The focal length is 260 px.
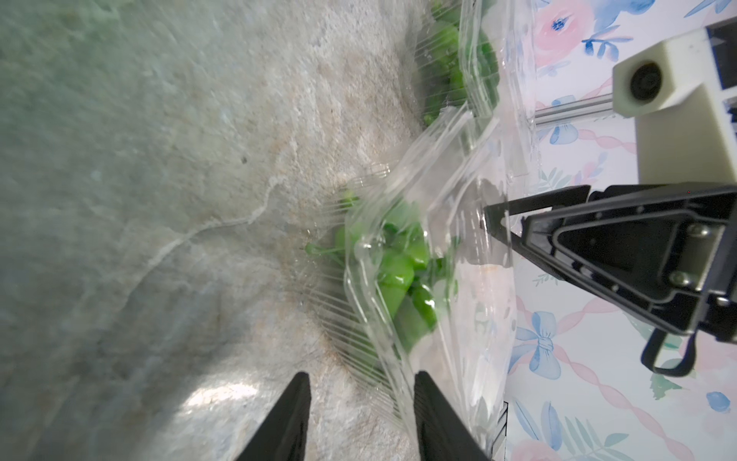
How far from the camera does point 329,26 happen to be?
0.139 m

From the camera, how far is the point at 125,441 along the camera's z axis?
0.252ft

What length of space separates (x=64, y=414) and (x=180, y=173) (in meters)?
0.068

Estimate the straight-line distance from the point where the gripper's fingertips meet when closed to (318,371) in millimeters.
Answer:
51

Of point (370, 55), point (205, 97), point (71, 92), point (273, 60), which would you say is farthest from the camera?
point (370, 55)

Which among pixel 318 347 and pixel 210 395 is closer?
pixel 210 395

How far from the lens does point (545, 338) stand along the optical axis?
614mm

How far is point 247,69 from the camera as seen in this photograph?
104mm

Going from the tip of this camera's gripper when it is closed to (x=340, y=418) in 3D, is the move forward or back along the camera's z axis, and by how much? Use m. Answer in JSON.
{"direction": "forward", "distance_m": 0.056}

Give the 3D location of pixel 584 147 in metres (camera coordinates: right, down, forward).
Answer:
(0.572, -0.212, 0.664)

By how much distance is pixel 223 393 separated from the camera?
3.88 inches

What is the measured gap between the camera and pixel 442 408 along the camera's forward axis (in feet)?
0.239

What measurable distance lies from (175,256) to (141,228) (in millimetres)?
12

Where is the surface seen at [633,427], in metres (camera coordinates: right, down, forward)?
(0.528, 0.348, 0.498)

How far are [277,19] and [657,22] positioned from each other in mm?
750

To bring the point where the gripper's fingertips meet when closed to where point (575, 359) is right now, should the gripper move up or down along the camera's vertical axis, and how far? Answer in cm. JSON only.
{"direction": "down", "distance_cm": 20.8}

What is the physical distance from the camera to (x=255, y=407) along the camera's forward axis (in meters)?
0.109

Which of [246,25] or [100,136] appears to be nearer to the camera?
[100,136]

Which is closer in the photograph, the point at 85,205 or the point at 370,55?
the point at 85,205

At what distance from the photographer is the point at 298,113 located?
124mm

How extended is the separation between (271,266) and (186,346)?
1.58 inches

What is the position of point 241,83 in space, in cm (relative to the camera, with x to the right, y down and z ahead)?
(-4.8, -5.6, 10.2)

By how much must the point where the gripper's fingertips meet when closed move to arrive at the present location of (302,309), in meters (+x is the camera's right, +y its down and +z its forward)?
(-0.030, -0.016, 0.032)

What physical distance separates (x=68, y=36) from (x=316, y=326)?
0.418ft

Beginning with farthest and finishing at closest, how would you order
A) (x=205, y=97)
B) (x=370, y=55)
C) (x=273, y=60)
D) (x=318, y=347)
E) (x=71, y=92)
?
1. (x=370, y=55)
2. (x=318, y=347)
3. (x=273, y=60)
4. (x=205, y=97)
5. (x=71, y=92)

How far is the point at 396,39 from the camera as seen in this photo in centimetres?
19.4

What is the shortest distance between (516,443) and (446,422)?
0.758m
